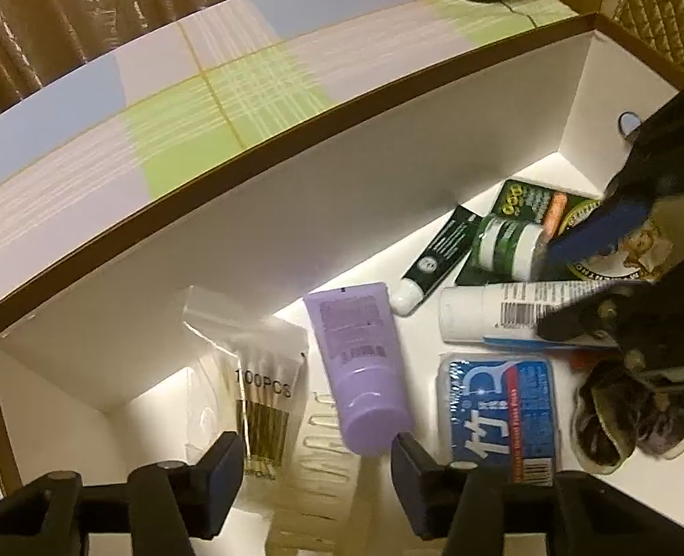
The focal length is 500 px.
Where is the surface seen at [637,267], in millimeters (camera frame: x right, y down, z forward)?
(157, -9, 232)

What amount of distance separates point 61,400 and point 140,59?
0.344 metres

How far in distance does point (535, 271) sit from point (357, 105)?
12.3 centimetres

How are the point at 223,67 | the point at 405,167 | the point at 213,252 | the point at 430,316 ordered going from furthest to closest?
the point at 223,67
the point at 430,316
the point at 405,167
the point at 213,252

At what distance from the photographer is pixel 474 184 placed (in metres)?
0.289

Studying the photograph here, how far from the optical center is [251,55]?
39.5cm

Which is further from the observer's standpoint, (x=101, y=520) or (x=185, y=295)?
(x=185, y=295)

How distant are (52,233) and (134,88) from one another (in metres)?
0.155

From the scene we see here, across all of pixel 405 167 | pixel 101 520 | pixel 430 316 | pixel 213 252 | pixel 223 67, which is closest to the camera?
pixel 101 520

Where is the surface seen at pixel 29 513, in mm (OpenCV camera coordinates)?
(-57, 42, 71)

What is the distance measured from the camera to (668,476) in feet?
0.677

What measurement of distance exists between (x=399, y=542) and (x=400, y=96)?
0.196m

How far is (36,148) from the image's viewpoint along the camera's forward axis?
0.362 m

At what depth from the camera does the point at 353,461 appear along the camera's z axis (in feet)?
0.610

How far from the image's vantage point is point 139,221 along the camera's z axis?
16.8cm

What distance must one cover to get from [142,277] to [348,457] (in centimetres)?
10.9

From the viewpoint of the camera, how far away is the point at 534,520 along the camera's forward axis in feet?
0.283

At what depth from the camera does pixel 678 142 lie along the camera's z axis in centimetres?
15.9

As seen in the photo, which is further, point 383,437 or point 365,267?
point 365,267

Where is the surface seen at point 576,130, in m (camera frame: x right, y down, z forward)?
(0.154, -0.099, 0.293)

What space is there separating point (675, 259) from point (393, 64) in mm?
257

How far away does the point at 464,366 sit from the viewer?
0.218m

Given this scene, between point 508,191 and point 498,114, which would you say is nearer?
point 498,114
